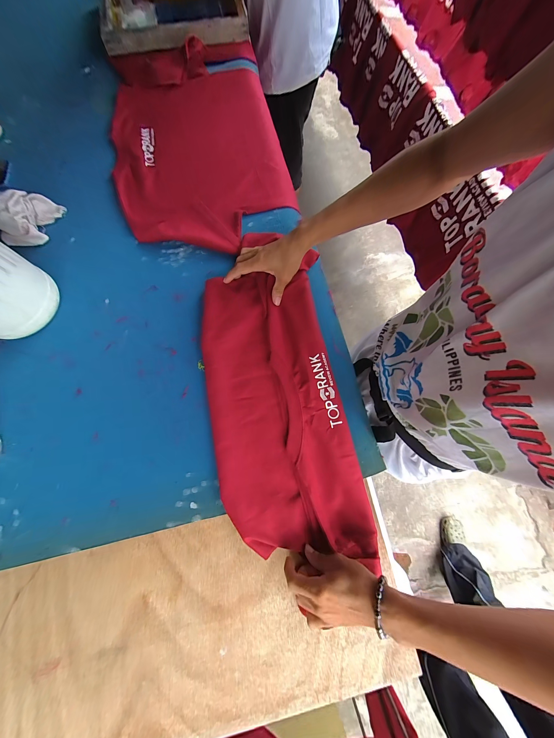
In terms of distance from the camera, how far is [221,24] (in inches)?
25.63

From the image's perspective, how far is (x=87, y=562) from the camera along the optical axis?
15.07 inches

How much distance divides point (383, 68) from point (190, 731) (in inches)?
81.38

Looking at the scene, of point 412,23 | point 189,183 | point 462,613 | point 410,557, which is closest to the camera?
point 462,613

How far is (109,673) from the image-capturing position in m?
0.341

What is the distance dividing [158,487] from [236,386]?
212 millimetres

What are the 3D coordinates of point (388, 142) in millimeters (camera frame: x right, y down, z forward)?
(511, -1044, 1096)

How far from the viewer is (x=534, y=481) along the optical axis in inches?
7.96

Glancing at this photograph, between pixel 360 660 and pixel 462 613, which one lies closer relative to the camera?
pixel 462 613

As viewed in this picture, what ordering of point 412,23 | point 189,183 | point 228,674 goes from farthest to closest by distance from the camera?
point 412,23 → point 189,183 → point 228,674

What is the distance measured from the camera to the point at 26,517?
38.6 centimetres

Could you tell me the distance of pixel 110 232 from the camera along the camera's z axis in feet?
1.690

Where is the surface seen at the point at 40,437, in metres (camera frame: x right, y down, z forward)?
(-0.406, 0.119, 0.410)

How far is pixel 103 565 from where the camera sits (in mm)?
381

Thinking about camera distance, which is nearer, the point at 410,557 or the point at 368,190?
the point at 368,190

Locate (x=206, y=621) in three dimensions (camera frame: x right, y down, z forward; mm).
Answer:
(-107, 382, 360)

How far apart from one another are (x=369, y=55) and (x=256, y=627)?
207.2cm

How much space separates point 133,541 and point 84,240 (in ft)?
1.979

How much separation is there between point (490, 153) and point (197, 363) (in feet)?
1.649

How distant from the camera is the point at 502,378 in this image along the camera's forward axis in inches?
8.22

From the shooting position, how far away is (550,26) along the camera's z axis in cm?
56.7

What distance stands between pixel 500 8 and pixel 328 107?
158.2 centimetres

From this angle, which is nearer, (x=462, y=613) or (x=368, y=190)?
(x=462, y=613)
